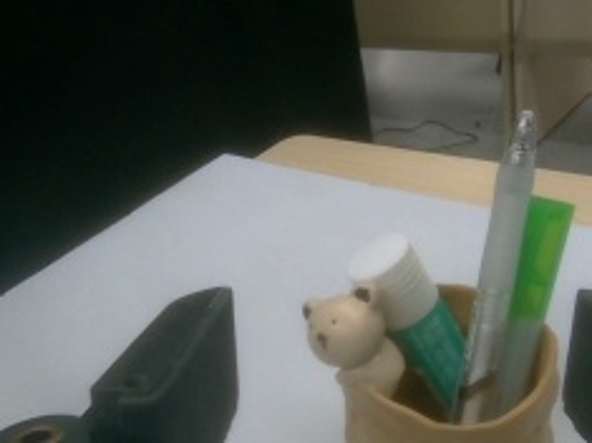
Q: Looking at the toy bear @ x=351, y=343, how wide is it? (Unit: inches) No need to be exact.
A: It measures about 1 in.
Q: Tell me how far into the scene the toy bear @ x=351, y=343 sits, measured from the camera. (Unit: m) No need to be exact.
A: It's 0.18 m away.
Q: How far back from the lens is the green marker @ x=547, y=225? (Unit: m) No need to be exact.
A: Roughly 0.18 m from the viewpoint.
